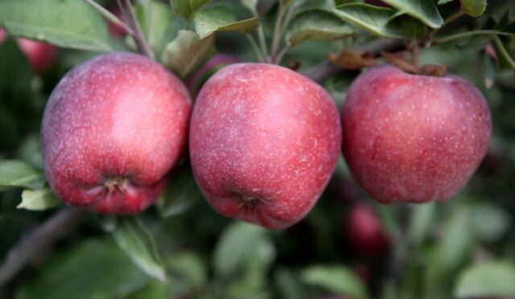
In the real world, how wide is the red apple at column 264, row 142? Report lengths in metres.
0.074 m
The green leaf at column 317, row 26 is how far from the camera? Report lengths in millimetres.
462 mm
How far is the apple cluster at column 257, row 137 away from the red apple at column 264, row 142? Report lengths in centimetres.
0.4 cm
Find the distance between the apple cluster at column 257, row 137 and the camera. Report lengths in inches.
16.9 in
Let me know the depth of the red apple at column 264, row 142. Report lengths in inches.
16.9 in
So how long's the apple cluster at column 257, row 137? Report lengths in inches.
8.8 in
